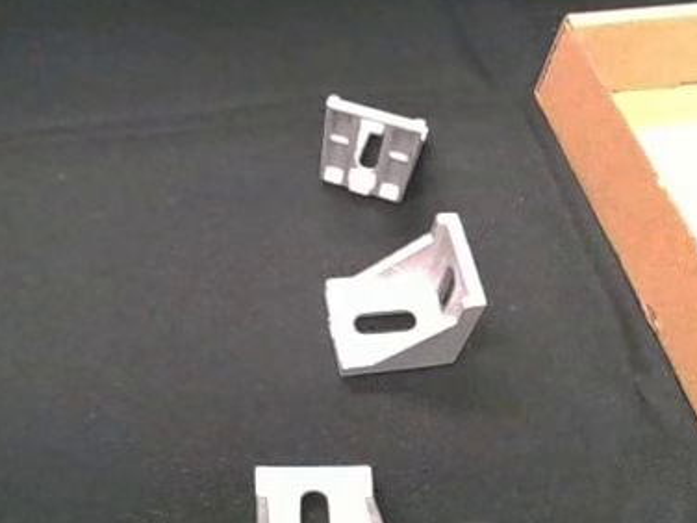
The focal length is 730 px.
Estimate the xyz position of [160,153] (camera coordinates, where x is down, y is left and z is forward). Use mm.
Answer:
(-44, 76, 292)

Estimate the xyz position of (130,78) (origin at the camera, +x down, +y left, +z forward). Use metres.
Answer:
(-0.080, 0.095, 0.314)

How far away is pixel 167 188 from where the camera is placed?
0.928ft

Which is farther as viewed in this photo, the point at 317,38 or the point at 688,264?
the point at 317,38

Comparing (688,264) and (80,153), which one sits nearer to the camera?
(688,264)

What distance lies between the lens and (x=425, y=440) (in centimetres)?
23.9

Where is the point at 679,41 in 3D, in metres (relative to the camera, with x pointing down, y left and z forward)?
(-0.092, -0.138, 0.331)

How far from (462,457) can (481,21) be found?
220 millimetres

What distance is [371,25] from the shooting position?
354 millimetres

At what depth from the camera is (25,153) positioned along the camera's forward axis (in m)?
0.284

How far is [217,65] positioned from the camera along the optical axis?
325mm

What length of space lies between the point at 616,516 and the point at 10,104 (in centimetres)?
27.6

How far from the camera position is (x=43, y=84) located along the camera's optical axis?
0.307m

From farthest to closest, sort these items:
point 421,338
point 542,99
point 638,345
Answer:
point 542,99 > point 638,345 > point 421,338

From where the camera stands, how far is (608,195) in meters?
0.293

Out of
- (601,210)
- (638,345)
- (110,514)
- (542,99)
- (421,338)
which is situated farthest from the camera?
(542,99)

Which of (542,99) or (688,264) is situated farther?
(542,99)

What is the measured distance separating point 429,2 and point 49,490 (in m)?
0.283

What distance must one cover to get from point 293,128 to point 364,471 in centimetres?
15.1

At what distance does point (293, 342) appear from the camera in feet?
0.826

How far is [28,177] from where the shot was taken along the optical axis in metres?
0.277

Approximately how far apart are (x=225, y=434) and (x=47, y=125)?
0.155m

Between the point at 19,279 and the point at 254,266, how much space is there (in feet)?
0.280
